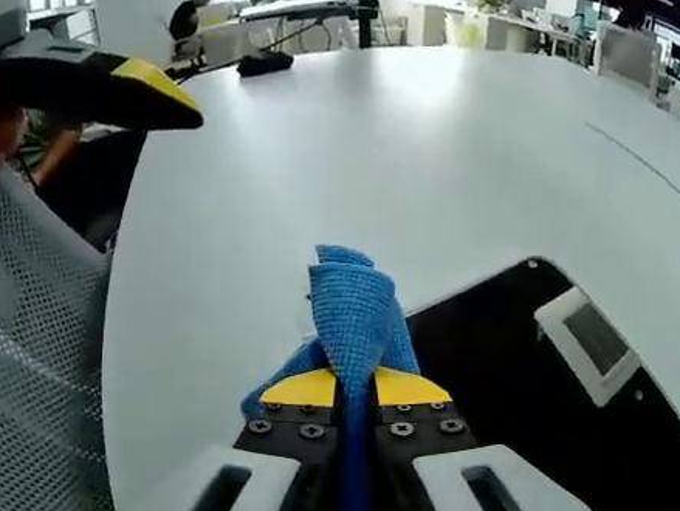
Checking: how far is pixel x=285, y=76 from pixel x=504, y=168? [mm]

371

Checking: how far is pixel x=284, y=85 from pixel x=316, y=87? [mm]

52

Checking: how far is pixel x=536, y=17 from pixel x=182, y=319? [mm]

4524

Pixel x=284, y=85 vs pixel x=536, y=17: is the first one nearer the camera? Reply YES or NO.

YES

Where along the depth axis is pixel x=285, y=76, counting from the camera? [mm]

455

Pixel x=182, y=319 and pixel x=316, y=87: which one is nearer to the camera?

pixel x=182, y=319

